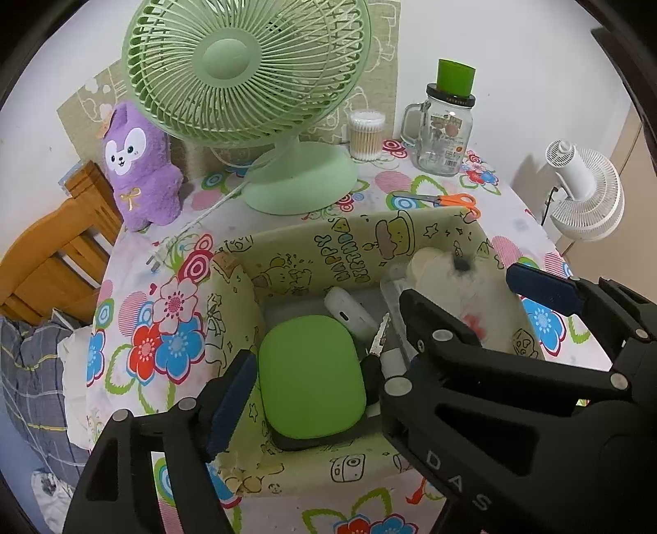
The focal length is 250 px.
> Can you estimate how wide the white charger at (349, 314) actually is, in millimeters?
20
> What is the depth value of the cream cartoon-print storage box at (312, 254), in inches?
7.3
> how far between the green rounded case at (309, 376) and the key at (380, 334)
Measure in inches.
2.5
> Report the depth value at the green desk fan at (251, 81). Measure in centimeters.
13.7
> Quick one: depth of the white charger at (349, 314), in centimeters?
18.9
